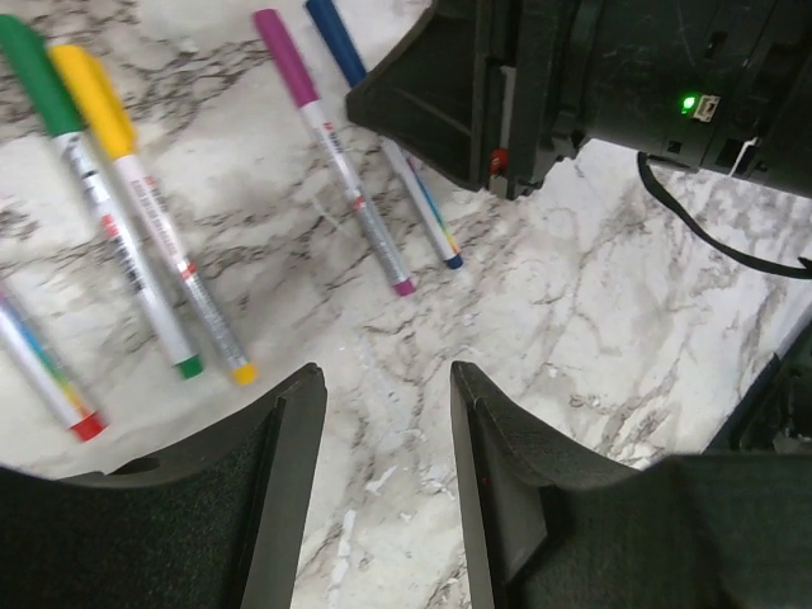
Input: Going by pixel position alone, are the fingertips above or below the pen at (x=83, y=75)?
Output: Below.
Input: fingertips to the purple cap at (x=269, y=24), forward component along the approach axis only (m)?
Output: ~0.150 m.
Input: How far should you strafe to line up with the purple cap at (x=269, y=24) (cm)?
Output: Left by 5.2 cm.
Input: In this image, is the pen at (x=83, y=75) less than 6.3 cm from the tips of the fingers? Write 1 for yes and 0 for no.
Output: 0
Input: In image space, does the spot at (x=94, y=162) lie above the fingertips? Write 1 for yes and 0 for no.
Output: 1.
